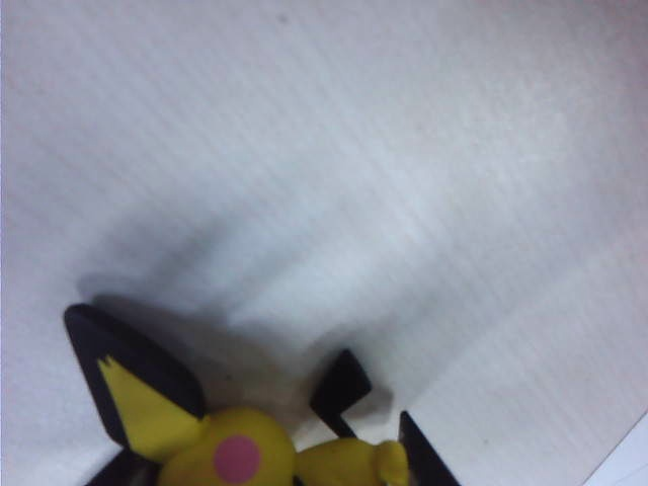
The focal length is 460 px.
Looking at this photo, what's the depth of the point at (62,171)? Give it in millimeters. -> Around 74 mm
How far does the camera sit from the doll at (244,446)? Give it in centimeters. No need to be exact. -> Around 8 cm
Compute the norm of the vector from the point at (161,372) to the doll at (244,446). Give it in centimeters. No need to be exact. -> Around 2 cm
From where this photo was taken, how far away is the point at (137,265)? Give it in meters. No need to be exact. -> Around 0.08 m
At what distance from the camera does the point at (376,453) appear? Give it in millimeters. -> Around 83 mm
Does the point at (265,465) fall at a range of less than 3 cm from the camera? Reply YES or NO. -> NO
